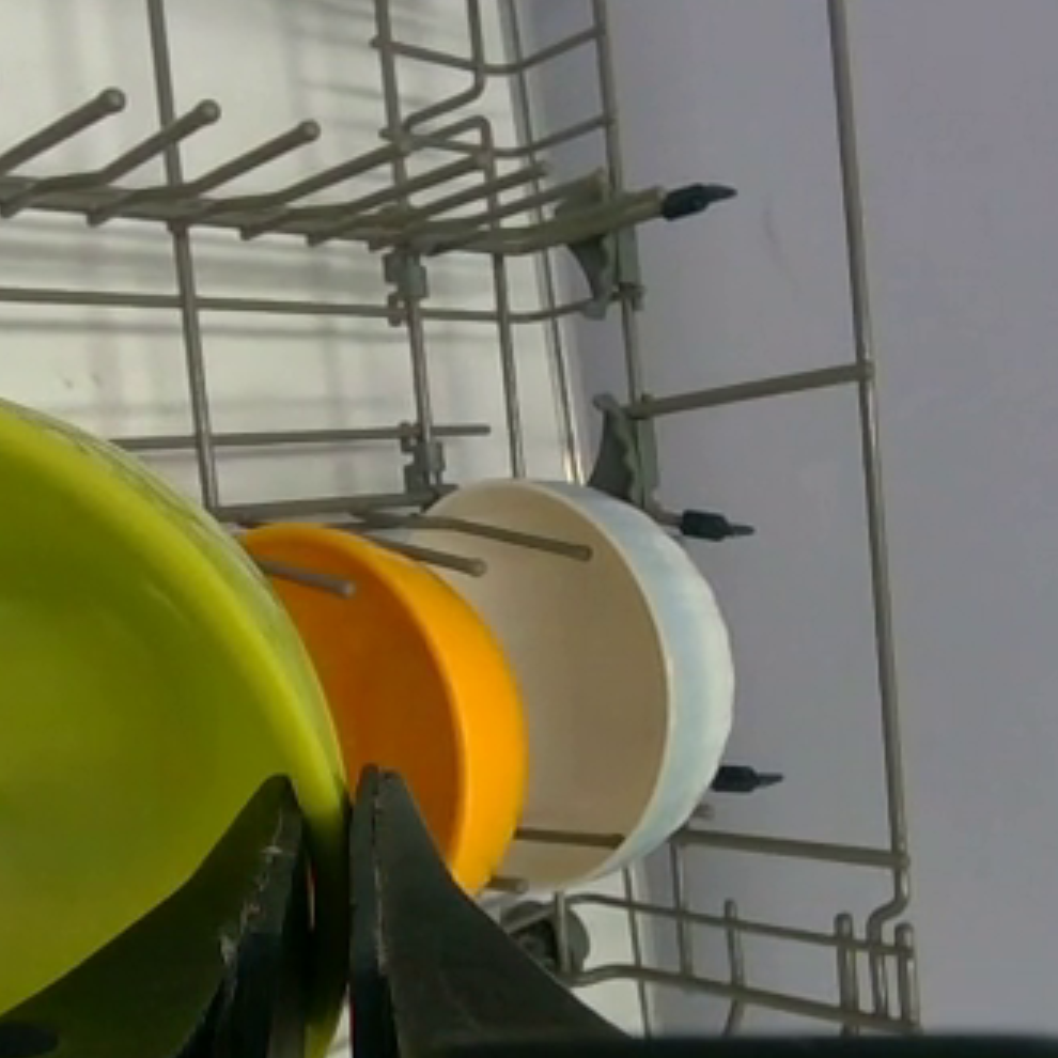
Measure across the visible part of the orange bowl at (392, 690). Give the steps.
Actual size ≈ 8.5 cm
Edge pixels: (342, 530), (496, 869)
Size in pixels = √((496 − 342)² + (869 − 530)²) = 372 px
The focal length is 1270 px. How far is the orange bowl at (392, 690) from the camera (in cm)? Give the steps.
Distance = focal length × actual size / size in pixels = 1270 × 8.5 / 372 = 29.0 cm
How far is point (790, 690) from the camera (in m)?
0.51
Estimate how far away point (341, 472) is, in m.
0.43
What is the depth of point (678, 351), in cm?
52.7
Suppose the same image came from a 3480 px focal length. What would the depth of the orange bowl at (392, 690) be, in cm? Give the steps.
Distance = focal length × actual size / size in pixels = 3480 × 8.5 / 372 = 79.5 cm
